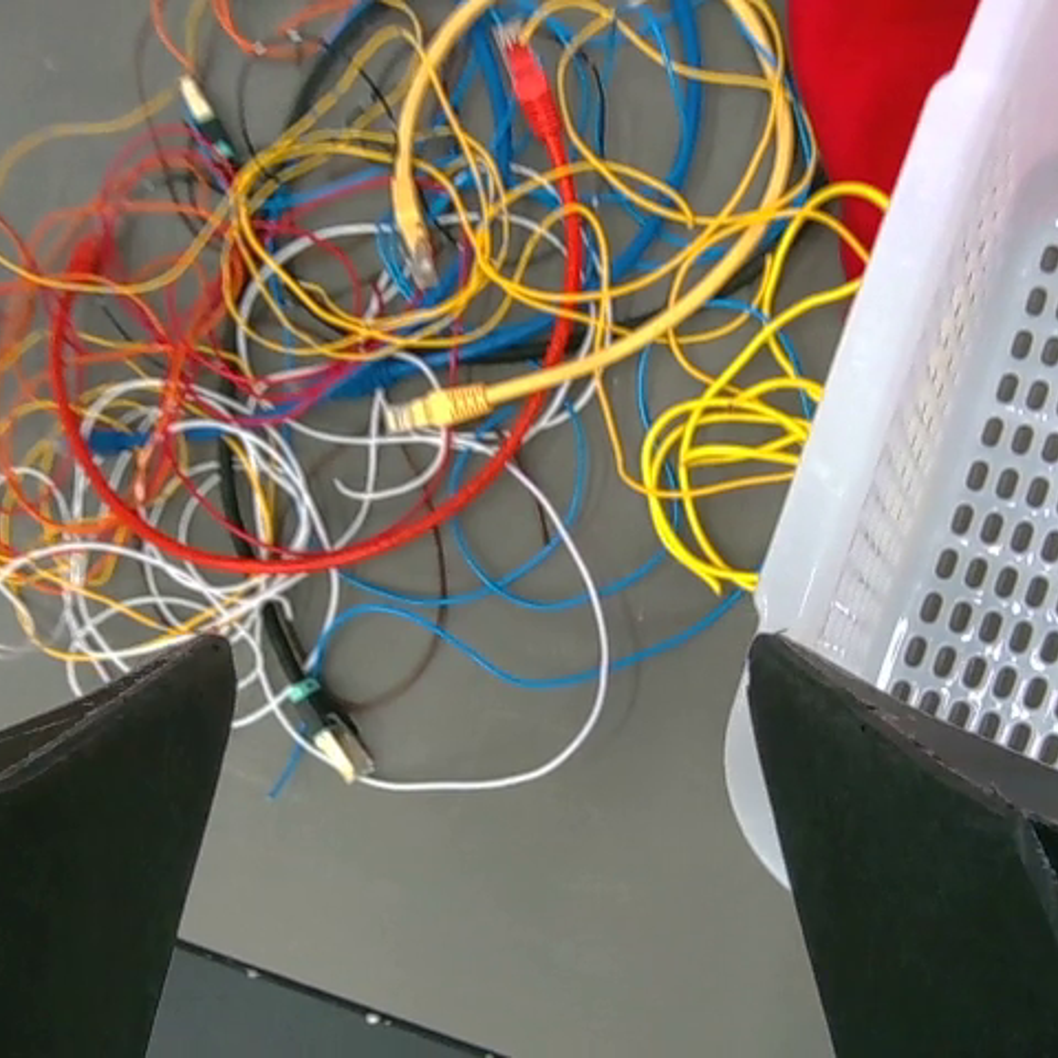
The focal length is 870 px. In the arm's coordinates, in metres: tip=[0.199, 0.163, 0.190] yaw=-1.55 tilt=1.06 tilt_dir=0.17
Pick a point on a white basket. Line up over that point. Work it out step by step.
White basket: pixel (992, 549)
Going straight down, the gripper lands at: (625, 670)
Offset right in the picture ≈ 0.125 m
Offset up in the picture ≈ 0.038 m
Picture right, in the arm's axes = (cos(yaw), sin(yaw)) = (cos(-1.55), sin(-1.55)) = (0.021, -1.000)
Picture up, in the arm's axes = (-sin(yaw), cos(yaw)) = (1.000, 0.021)
Move = offset right × picture right + offset up × picture up = 0.125 × (0.021, -1.000) + 0.038 × (1.000, 0.021) = (0.041, -0.124) m
New position = tip + move = (0.199, 0.163) + (0.041, -0.124) = (0.240, 0.039) m
Length of the move = √(0.041² + (-0.124)²) = 0.131 m
Already lined up (within 0.02 m)? 0.131 ≥ 0.02, so no
